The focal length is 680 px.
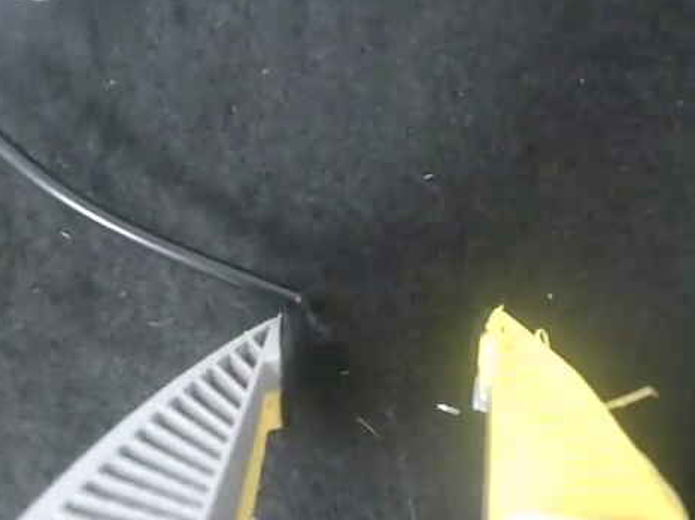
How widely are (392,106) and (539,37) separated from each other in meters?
0.029

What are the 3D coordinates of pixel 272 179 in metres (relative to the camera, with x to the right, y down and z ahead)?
(-0.014, -0.015, 0.125)

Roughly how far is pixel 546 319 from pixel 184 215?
0.231 ft

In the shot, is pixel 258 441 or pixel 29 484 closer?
pixel 258 441

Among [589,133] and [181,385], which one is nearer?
[181,385]

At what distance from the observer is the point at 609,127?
0.124 meters

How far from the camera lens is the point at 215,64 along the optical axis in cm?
12.2

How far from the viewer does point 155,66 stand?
0.122m

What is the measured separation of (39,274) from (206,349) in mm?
33

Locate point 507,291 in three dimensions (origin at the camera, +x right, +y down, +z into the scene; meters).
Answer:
(0.030, 0.006, 0.127)

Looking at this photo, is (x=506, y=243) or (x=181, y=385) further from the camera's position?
(x=506, y=243)

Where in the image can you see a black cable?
(91, 215)

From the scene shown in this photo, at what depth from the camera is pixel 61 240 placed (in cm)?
12.5

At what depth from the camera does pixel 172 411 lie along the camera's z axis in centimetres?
9.8

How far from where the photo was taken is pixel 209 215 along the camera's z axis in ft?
0.411

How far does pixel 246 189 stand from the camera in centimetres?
12.5

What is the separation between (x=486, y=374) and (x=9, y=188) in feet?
0.295

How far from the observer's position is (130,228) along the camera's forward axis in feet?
0.408
